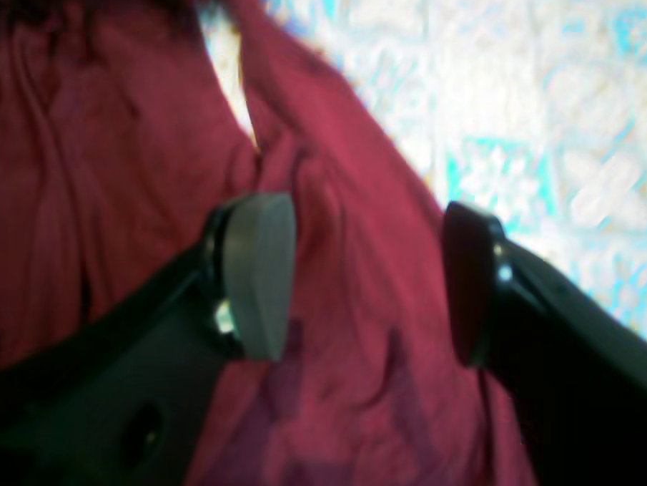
dist the surface at x=635, y=61 to the surface at x=193, y=355 (cm) = 45.2
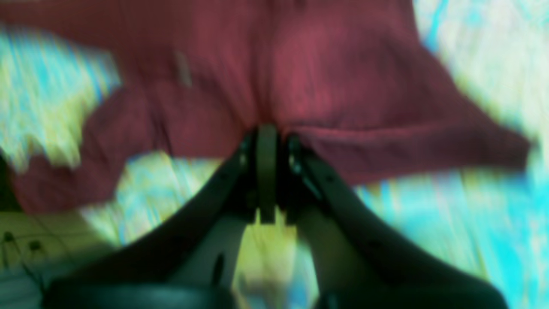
dist the surface at x=387, y=206 to the surface at x=263, y=159 (cm) = 9.6
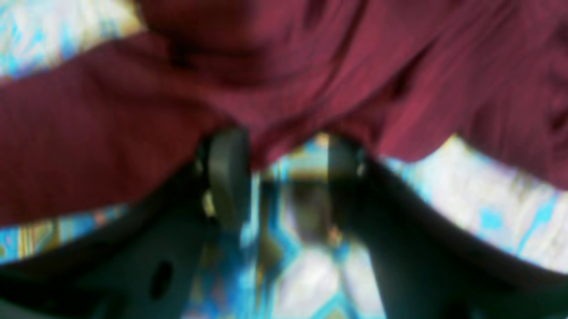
dist the surface at x=449, y=208 to the surface at x=215, y=160 (cm) = 11.6
